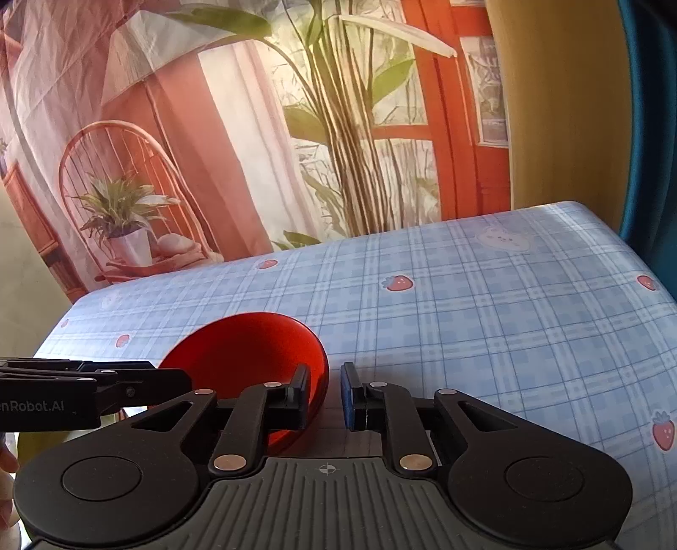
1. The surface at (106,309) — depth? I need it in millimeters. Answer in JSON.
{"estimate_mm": 462}
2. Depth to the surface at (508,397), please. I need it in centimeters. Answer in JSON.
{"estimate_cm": 18.2}
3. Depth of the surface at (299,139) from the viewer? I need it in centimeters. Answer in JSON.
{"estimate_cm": 41.4}
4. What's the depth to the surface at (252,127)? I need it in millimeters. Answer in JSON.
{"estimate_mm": 410}
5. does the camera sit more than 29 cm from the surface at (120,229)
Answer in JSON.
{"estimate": true}
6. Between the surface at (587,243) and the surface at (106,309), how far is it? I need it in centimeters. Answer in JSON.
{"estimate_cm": 71.1}
